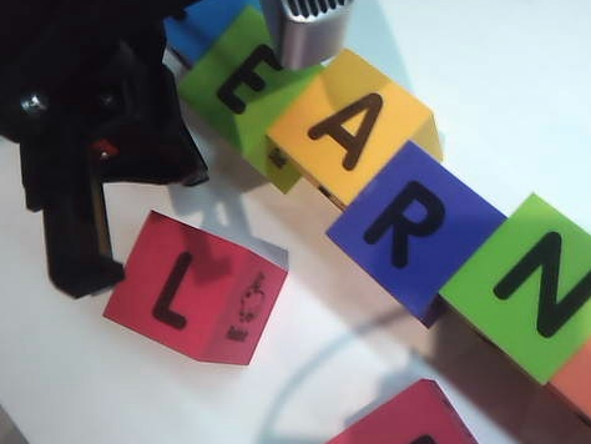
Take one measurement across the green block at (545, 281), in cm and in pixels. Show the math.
Real size: about 5.0 cm
Endpoints: (493, 340), (588, 234)
Size in pixels = sqrt((588 - 493)^2 + (340 - 234)^2) = 142 px
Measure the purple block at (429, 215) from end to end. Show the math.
Real size: about 4.9 cm
Endpoints: (377, 279), (459, 181)
Size in pixels = sqrt((459 - 377)^2 + (279 - 181)^2) = 128 px
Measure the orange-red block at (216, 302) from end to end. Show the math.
Real size: about 6.8 cm
Endpoints: (127, 262), (265, 324)
Size in pixels = sqrt((265 - 127)^2 + (324 - 262)^2) = 151 px
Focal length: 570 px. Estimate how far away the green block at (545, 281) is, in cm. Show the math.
Depth = focal length * real size / size in pixels = 570 * 5.0 / 142 = 20.1 cm
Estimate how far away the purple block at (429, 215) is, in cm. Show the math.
Depth = focal length * real size / size in pixels = 570 * 4.9 / 128 = 21.8 cm
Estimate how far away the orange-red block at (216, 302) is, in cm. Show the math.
Depth = focal length * real size / size in pixels = 570 * 6.8 / 151 = 25.7 cm
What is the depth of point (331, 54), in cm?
18.1
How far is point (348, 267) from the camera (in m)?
0.274
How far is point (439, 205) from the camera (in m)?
0.216
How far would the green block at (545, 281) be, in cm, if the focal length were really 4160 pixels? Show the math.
Depth = focal length * real size / size in pixels = 4160 * 5.0 / 142 = 146.5 cm
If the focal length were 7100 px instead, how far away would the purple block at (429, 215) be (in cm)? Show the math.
Depth = focal length * real size / size in pixels = 7100 * 4.9 / 128 = 271.8 cm
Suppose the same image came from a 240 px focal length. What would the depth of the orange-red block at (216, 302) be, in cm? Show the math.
Depth = focal length * real size / size in pixels = 240 * 6.8 / 151 = 10.8 cm
